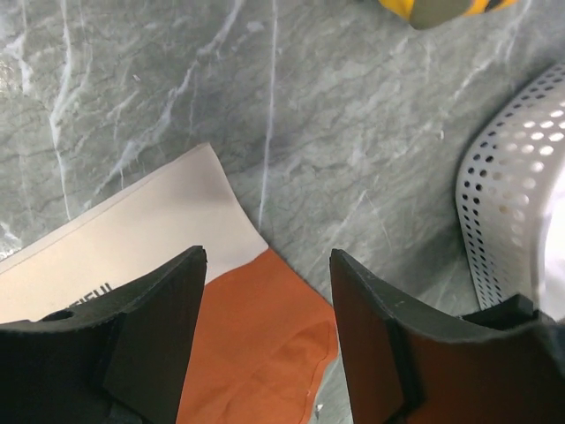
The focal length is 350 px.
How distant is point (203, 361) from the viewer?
0.233 m

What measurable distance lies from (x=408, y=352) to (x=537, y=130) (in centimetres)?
25.8

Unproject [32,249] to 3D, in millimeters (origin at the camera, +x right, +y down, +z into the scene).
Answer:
(-119, 17, 164)

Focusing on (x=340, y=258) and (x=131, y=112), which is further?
(x=131, y=112)

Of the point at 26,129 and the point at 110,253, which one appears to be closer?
the point at 26,129

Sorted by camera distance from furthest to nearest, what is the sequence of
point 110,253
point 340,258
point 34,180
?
point 110,253
point 34,180
point 340,258

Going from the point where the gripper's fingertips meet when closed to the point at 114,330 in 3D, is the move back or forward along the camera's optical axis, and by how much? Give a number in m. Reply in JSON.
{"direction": "back", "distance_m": 0.079}

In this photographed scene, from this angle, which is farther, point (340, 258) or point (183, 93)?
point (183, 93)

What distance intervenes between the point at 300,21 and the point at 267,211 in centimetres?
11.1

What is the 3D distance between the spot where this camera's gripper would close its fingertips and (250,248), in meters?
0.074

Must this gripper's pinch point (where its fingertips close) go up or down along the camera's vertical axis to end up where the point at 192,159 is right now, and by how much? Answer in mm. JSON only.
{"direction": "up", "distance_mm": 47}

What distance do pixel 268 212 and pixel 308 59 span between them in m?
0.094

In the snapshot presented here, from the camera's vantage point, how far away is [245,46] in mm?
180

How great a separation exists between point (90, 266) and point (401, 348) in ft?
0.549

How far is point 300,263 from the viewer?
0.815 feet

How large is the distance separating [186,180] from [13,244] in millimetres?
85

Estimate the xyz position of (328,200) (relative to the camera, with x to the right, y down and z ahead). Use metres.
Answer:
(0.033, -0.010, 0.241)

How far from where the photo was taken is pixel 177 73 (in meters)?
0.169

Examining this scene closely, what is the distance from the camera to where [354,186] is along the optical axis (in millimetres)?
248

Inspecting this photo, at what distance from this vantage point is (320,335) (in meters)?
0.279

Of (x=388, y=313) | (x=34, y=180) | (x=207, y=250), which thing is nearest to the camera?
(x=388, y=313)

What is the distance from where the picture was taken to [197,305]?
13.6cm

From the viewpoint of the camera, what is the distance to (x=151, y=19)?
15.6 centimetres

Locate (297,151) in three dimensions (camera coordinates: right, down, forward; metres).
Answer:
(0.010, -0.039, 0.216)

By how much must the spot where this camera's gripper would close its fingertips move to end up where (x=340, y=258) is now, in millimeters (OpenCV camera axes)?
(29, -1, -16)

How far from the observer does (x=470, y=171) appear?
0.279 m
